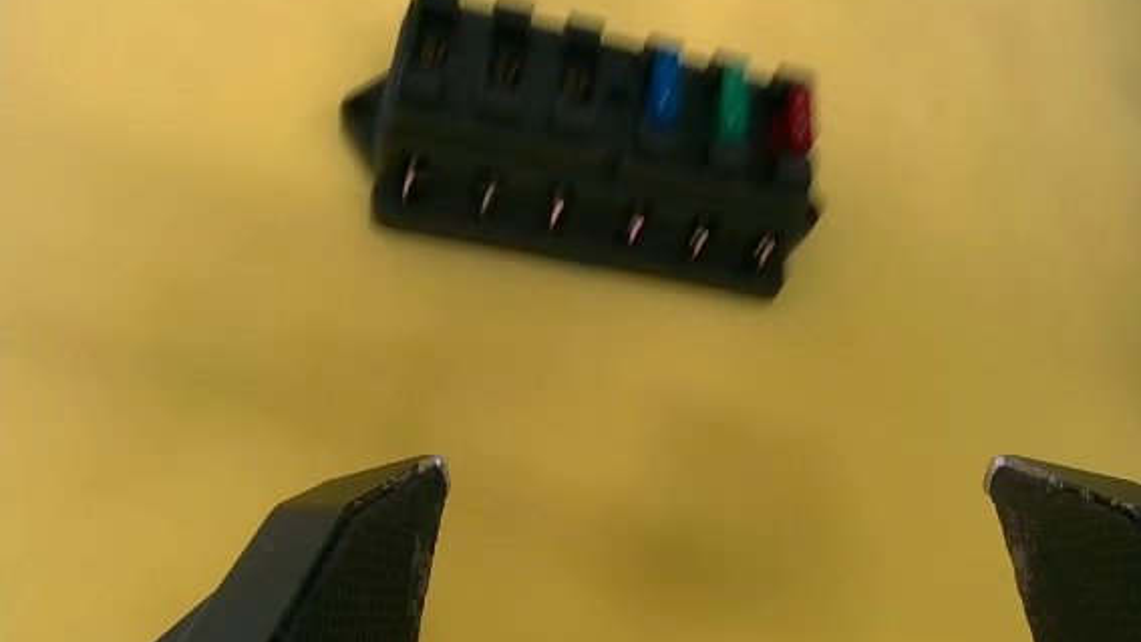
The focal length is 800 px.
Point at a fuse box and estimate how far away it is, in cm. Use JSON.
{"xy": [594, 143], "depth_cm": 15.6}
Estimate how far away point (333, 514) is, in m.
0.073
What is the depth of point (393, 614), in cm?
8.3
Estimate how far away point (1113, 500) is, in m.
0.078
